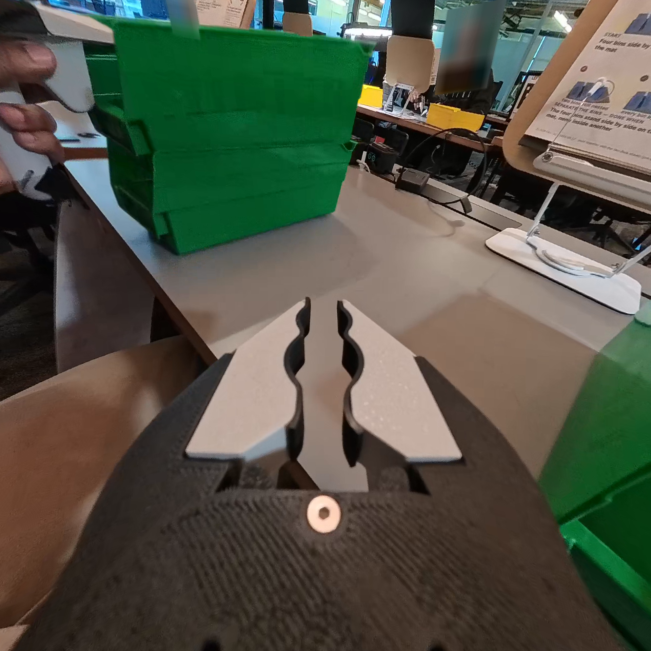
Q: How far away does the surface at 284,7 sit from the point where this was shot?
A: 203.1 cm
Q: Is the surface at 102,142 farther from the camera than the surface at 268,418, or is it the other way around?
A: The surface at 102,142
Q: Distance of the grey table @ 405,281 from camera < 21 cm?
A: No
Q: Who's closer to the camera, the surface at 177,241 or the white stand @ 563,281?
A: The surface at 177,241
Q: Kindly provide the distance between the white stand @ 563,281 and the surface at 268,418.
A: 51.6 cm
